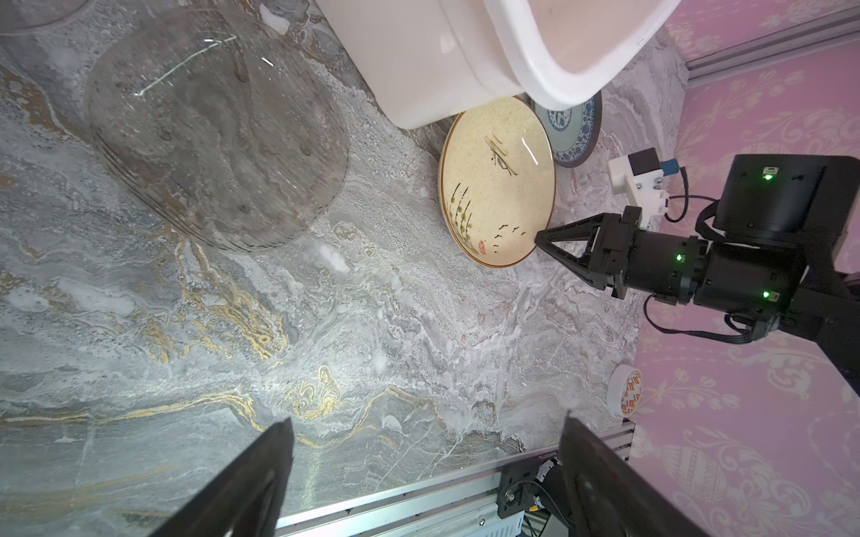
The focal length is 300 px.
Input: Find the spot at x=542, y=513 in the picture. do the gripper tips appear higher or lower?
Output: Higher.
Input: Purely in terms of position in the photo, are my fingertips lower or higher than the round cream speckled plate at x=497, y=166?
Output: Lower.
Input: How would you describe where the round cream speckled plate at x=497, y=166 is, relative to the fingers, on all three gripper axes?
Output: Right: 89 millimeters; up: 23 millimeters; forward: 309 millimeters.
